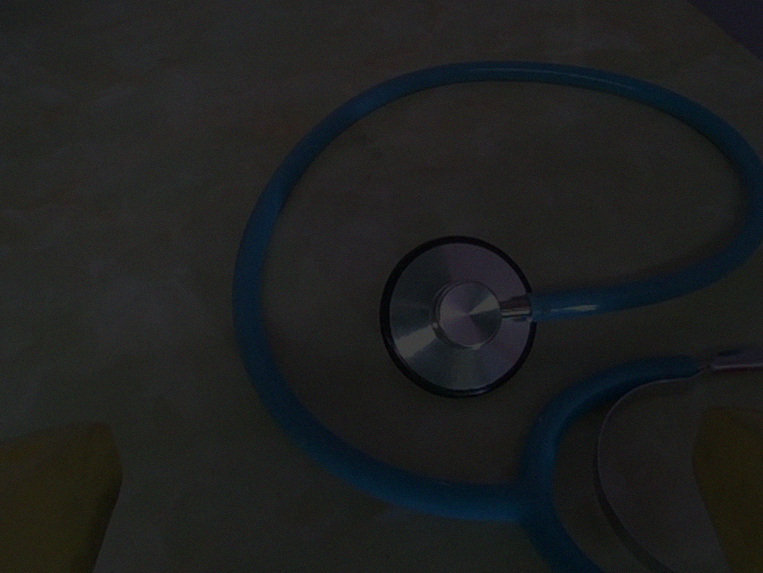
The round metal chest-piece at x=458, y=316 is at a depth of 0.16 meters.
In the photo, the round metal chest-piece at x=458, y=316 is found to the right of the gripper.
